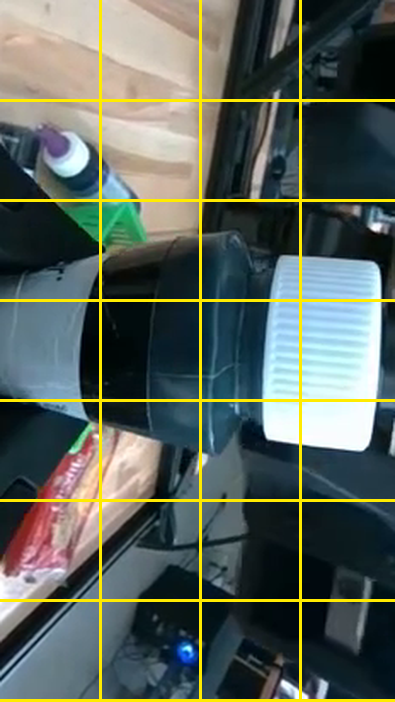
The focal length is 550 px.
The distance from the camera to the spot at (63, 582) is 57.8 centimetres.
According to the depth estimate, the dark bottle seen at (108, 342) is 7.7 centimetres from the camera.
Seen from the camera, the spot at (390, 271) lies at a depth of 16.0 centimetres.
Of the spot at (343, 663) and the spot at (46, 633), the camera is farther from the spot at (46, 633).
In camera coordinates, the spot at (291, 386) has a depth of 7.6 centimetres.
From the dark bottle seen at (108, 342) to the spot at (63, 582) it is 56.4 centimetres.
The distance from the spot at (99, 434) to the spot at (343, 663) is 38.5 centimetres.
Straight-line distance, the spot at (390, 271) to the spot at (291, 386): 9.8 centimetres.
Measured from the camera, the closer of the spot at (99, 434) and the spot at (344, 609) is the spot at (344, 609).
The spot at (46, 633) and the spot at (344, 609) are 47.0 centimetres apart.
